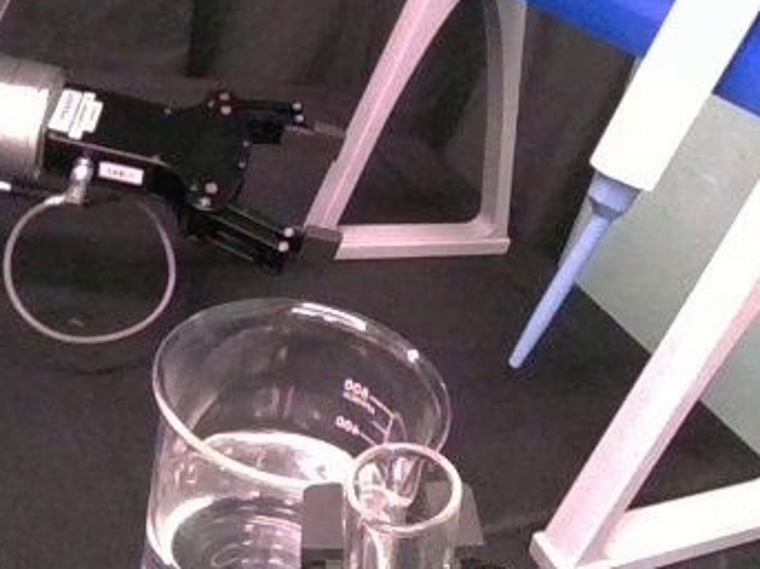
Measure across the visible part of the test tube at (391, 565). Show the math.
Real span ≈ 1.6 cm
Edges: (347, 564), (451, 567)
Span in the image = √((451 - 347)² + (567 - 564)²) = 104 px
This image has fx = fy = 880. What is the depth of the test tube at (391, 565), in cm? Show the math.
Distance = focal length × real span / span in the image = 880 × 1.6 / 104 = 13.5 cm
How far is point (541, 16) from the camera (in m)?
0.934
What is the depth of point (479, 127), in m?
1.008
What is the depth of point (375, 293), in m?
0.580
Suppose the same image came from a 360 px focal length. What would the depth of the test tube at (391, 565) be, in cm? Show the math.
Distance = focal length × real span / span in the image = 360 × 1.6 / 104 = 5.5 cm
